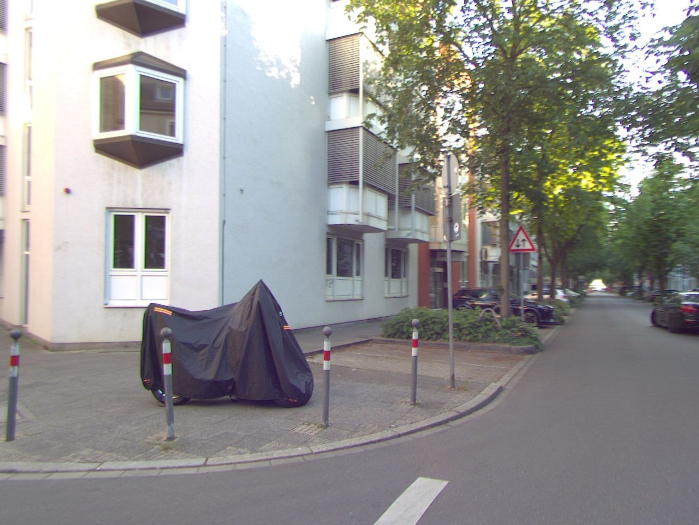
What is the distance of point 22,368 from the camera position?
328 inches

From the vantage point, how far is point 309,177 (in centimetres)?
1458

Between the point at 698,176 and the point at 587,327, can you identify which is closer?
the point at 587,327

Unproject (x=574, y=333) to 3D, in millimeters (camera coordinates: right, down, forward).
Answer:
(7197, 2182, 14514)

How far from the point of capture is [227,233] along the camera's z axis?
11426 mm

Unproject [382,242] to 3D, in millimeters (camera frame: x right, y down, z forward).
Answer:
(1380, -802, 19426)

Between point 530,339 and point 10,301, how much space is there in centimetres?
1570

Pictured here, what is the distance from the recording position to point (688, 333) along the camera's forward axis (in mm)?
14320

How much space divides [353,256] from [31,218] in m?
9.46

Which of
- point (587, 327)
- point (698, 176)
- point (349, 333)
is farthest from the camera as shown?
point (698, 176)

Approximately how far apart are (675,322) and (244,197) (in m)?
14.6

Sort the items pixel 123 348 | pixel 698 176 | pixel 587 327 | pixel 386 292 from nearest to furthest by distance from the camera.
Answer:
pixel 123 348 < pixel 587 327 < pixel 386 292 < pixel 698 176

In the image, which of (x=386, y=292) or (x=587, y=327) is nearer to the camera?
(x=587, y=327)

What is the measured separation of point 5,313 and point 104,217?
28.4 feet

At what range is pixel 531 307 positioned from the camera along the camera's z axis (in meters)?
18.5

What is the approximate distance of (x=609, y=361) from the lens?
30.2ft

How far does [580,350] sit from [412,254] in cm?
1239

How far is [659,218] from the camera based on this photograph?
40392mm

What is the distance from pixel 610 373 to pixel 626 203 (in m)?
34.5

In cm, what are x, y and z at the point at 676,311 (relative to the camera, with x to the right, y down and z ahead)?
(1105, 158, 1511)

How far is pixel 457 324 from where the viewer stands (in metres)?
12.2

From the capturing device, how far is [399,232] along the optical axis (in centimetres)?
1923

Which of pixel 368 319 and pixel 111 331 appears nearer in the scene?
pixel 111 331
